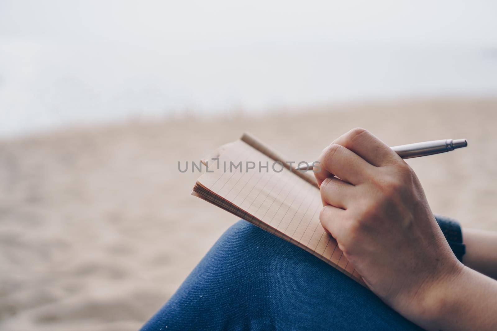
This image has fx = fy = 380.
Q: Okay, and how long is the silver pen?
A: Approx. 12.4 centimeters
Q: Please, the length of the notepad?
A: Approx. 14.8 centimeters
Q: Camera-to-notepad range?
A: Approx. 28.6 centimeters
